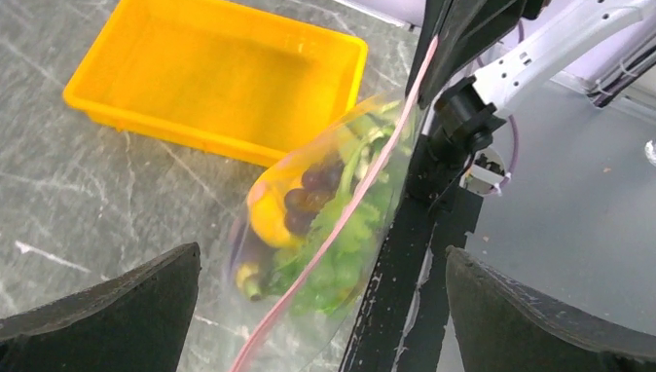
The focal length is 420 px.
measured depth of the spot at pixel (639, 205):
69.2 cm.
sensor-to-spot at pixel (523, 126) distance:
72.6 cm.
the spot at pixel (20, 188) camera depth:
55.4 cm.
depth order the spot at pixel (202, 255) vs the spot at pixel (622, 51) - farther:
The spot at pixel (622, 51).
